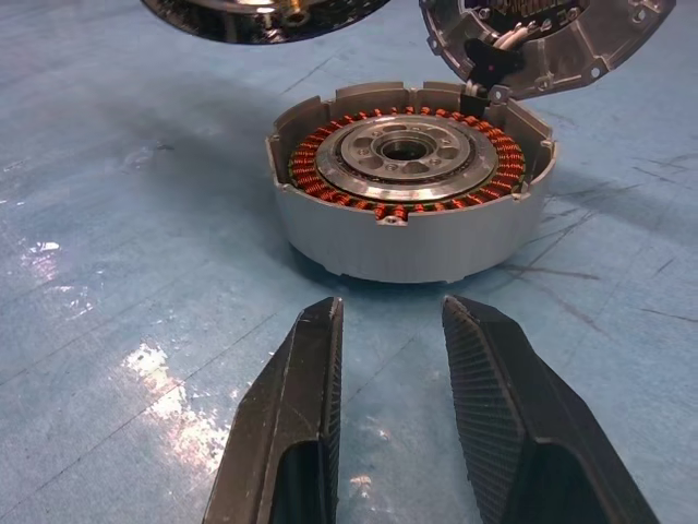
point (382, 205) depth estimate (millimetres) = 128
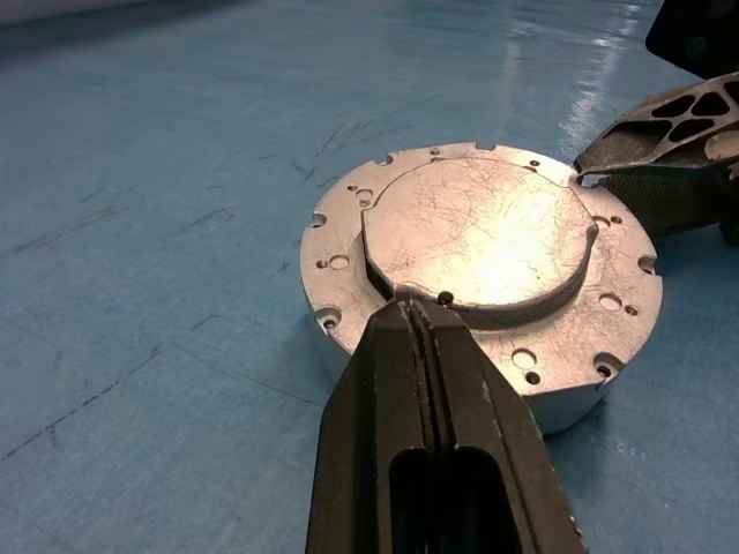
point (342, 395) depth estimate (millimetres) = 70
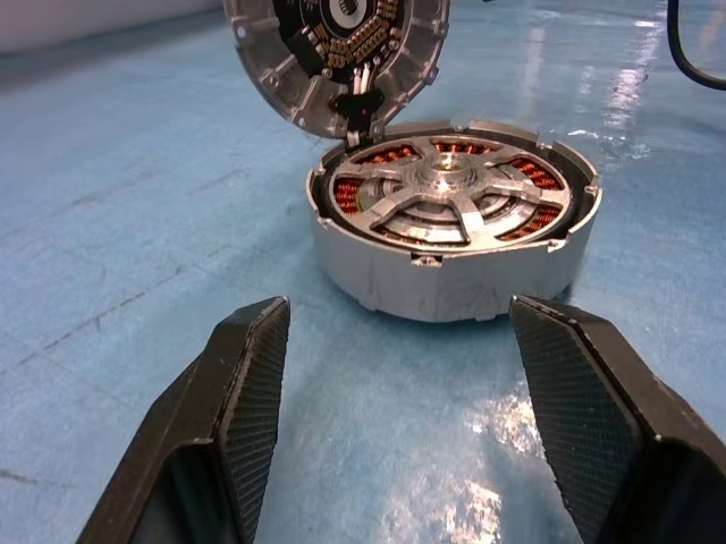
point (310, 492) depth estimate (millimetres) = 104
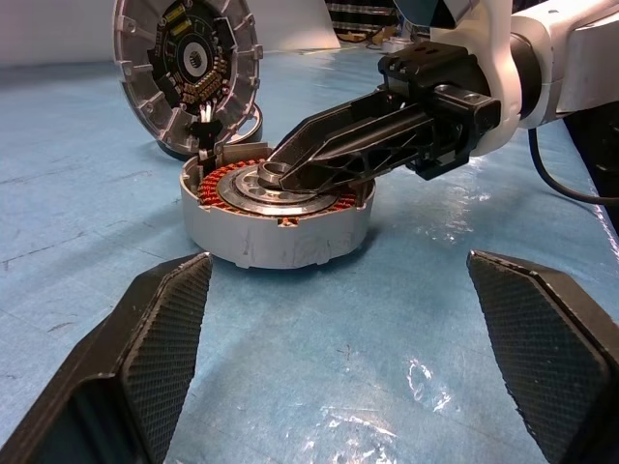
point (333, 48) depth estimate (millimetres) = 1115
